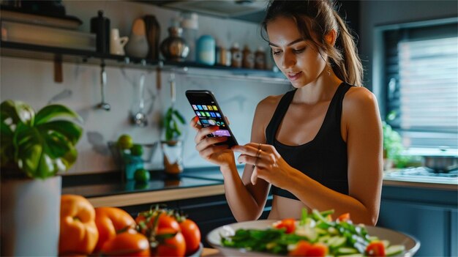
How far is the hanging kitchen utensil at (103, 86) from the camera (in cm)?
293.2
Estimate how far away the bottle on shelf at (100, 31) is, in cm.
268.9
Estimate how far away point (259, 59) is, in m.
3.580
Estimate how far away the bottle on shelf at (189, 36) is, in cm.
324.4
